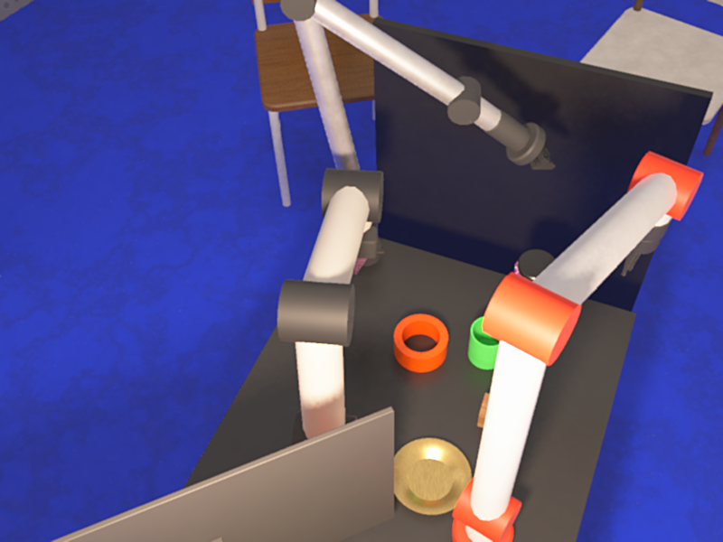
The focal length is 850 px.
Camera-wise, pixel 567,154 or pixel 682,420, which is closer? Pixel 567,154.
Which one is deeper in the image, the plate seen at 430,475 or pixel 516,238? Pixel 516,238.
Work out which of pixel 313,226 and pixel 440,323 is closer to the camera. Pixel 440,323.
Is it pixel 99,494 or pixel 577,367 that's farther from the camera? Pixel 99,494.
